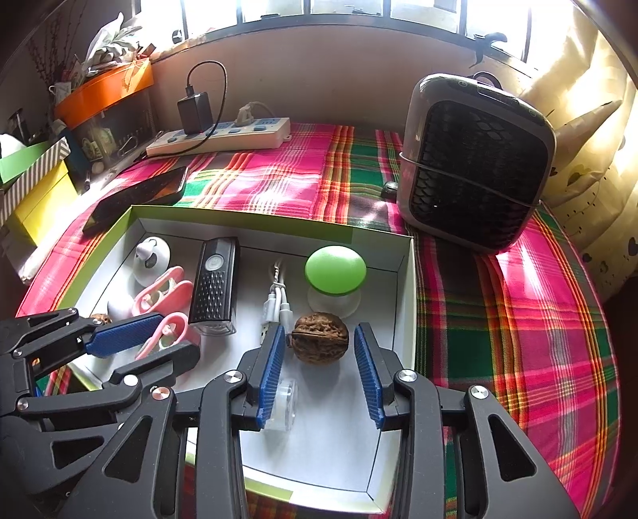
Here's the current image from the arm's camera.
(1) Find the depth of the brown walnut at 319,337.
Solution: Approx. 11.3 cm
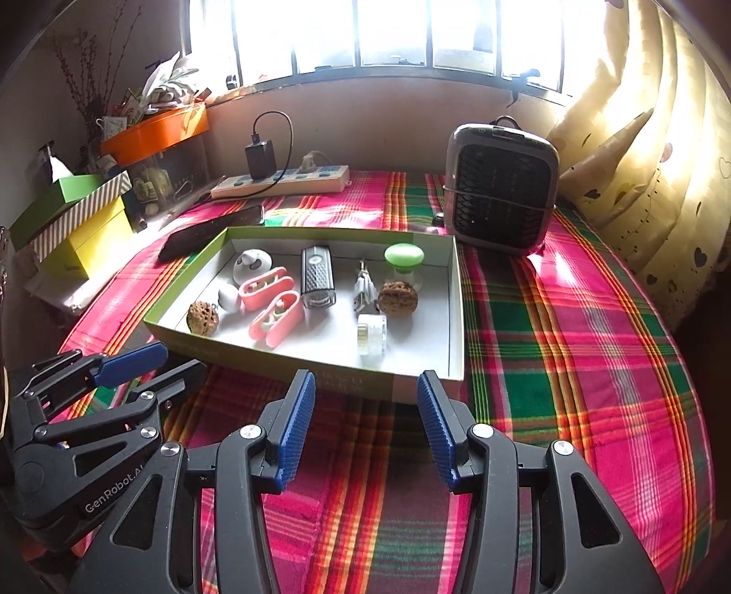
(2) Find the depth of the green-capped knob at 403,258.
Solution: Approx. 21.8 cm
